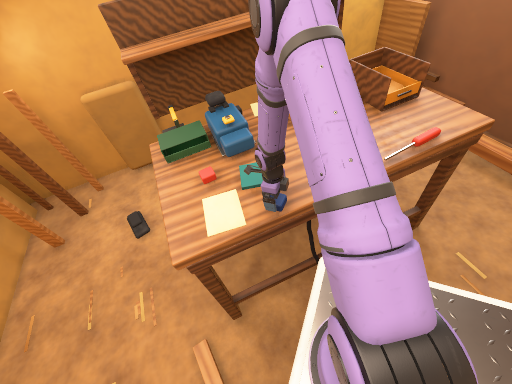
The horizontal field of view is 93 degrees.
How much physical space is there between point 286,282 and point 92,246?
5.086 ft

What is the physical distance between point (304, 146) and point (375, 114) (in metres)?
1.033

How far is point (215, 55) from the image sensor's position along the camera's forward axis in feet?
4.381

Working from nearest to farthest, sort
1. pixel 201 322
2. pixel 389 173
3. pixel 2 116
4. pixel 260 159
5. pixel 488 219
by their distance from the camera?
pixel 260 159
pixel 389 173
pixel 201 322
pixel 488 219
pixel 2 116

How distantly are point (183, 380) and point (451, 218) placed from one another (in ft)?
6.257

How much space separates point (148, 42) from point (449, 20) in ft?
7.876

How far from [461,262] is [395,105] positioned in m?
1.034

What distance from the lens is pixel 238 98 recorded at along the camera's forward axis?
8.224 feet

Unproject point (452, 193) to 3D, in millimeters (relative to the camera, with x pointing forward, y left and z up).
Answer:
(1747, -1422, -11)

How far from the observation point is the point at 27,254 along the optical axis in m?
1.963

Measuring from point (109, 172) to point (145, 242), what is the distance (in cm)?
108.0

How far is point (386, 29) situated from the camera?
2.377 m

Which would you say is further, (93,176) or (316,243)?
(93,176)

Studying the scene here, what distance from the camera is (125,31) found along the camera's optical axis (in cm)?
111.9

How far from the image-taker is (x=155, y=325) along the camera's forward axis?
144.8 centimetres

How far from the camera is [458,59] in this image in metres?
2.062

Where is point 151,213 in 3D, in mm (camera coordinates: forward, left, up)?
(2055, 890, -183)

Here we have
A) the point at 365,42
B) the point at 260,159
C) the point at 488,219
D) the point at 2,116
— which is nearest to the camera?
the point at 260,159

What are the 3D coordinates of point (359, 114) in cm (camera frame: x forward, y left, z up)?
(26.6, -11.4, 8.6)

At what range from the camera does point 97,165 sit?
239.1 centimetres

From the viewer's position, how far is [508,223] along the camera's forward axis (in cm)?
154.2

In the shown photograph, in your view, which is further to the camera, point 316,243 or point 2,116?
point 2,116

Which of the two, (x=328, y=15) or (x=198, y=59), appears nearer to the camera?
(x=328, y=15)
